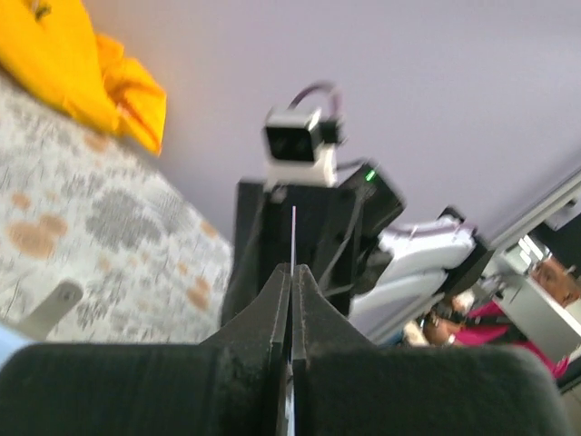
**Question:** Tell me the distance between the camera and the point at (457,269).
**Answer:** 56.2 cm.

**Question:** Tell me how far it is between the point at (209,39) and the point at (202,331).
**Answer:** 54.8 cm.

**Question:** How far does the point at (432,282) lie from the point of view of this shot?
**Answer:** 57.0 cm.

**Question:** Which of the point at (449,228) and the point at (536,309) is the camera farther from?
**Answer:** The point at (536,309).

